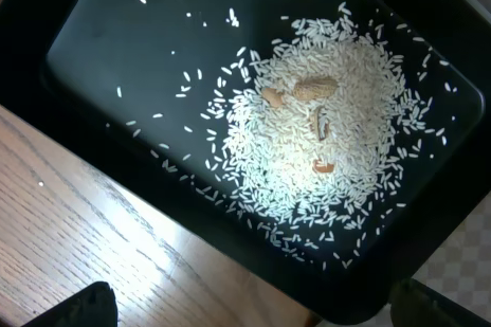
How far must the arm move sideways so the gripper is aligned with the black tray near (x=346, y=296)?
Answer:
Right 2.7in
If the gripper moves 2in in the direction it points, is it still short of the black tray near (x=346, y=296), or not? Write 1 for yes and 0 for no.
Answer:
1
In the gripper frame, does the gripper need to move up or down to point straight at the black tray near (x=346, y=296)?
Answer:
Down
